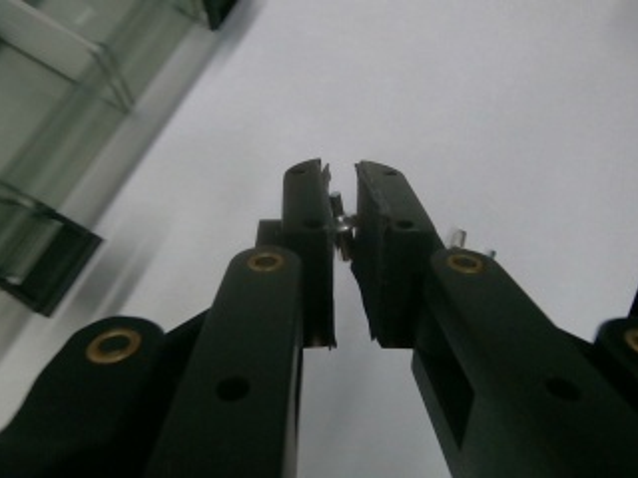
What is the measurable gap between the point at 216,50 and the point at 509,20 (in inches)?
5.45

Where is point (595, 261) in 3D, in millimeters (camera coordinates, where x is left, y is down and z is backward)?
(-122, 10, -192)

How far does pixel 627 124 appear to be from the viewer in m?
0.208

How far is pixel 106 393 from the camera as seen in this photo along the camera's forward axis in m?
0.055

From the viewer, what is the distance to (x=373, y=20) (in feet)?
0.627

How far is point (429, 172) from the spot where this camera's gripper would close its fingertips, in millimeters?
90

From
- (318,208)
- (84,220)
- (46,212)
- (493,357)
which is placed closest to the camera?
(493,357)

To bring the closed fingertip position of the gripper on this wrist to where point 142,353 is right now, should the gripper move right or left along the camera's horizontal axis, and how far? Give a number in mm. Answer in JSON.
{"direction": "left", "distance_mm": 29}

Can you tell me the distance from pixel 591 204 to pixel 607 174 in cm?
1.8

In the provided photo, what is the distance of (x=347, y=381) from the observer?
163 millimetres

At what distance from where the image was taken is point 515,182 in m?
0.191

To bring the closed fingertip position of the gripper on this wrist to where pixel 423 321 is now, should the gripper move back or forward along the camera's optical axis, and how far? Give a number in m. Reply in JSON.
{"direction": "back", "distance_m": 0.019}

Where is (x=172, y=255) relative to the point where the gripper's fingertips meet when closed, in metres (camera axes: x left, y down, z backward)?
(0.058, 0.011, -0.051)

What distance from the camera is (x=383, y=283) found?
0.292ft

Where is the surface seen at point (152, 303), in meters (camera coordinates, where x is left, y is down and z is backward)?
(0.060, 0.023, -0.155)

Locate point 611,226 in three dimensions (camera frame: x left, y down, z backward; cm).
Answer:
(-13.3, -0.6, -19.6)

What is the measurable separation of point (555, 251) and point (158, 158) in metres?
0.170

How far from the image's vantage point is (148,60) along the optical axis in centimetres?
15.4

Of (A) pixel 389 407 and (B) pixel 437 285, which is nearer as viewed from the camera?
(B) pixel 437 285

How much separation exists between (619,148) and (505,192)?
0.067 metres

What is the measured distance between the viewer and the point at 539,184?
0.193 m

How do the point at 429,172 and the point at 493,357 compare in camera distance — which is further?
the point at 429,172

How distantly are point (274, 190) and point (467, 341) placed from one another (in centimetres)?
11.7

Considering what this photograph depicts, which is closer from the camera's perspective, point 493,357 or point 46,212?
point 493,357

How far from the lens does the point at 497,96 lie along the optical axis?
0.196 m

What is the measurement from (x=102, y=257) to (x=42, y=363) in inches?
1.59

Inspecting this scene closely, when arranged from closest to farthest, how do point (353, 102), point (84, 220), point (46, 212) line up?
point (46, 212) < point (84, 220) < point (353, 102)
